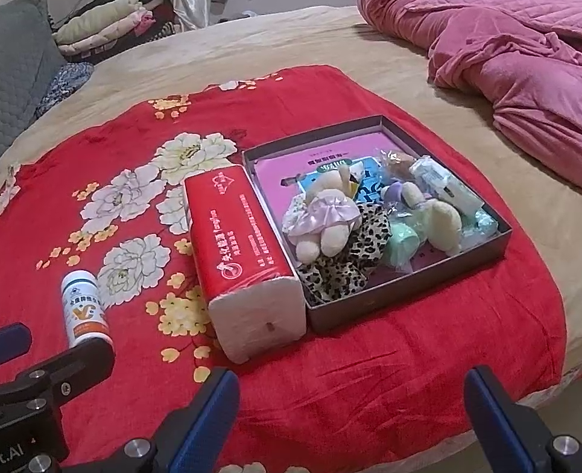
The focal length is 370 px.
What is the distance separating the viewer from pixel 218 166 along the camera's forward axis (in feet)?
1.852

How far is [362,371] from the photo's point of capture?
0.932 ft

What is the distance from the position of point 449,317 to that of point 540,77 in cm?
42.9

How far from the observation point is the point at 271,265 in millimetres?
283

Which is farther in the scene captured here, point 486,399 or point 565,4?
point 565,4

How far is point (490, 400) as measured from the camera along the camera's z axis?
9.1 cm

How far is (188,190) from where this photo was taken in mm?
370

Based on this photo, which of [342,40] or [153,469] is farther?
[342,40]

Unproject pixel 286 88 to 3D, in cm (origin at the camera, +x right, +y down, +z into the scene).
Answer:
(-1.8, -31.5, 74.6)

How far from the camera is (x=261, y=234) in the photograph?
12.22 inches

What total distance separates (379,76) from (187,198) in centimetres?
62.1

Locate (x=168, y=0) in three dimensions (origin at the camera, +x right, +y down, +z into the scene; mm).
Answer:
(-931, -1664, 2131)

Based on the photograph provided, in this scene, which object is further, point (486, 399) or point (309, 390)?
point (309, 390)

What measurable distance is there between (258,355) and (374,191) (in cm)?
25.2

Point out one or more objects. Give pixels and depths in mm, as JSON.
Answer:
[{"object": "red floral blanket", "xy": [388, 382], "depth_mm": 278}, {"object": "white bottle", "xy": [84, 313], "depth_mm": 336}, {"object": "pink dress", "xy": [322, 222], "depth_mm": 316}, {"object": "dark shallow box", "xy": [500, 238], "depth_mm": 327}, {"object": "red tissue pack", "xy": [237, 250], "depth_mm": 298}, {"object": "crumpled pink quilt", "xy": [569, 81], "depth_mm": 414}]

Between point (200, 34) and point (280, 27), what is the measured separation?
421 mm

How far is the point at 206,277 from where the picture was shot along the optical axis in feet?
0.928

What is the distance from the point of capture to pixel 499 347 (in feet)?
0.912
